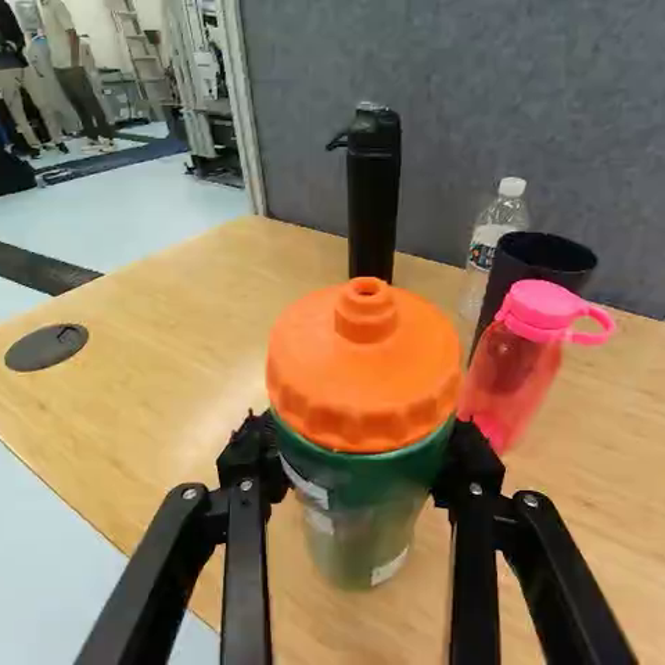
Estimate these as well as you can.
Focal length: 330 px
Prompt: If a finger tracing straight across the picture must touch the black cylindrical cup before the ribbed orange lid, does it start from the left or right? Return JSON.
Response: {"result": "right"}

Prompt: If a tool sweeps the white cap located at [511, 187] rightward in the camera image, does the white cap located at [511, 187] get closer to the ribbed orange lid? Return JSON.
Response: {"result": "no"}

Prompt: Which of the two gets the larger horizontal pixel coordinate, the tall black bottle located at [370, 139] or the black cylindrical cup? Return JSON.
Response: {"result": "the black cylindrical cup"}

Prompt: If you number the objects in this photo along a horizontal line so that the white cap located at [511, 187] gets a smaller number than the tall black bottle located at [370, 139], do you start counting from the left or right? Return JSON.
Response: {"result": "right"}

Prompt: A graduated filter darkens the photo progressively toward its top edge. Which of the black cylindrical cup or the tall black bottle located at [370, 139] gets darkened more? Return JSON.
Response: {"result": "the tall black bottle"}

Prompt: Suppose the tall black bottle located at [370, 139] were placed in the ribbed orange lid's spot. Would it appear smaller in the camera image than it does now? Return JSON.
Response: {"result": "no"}

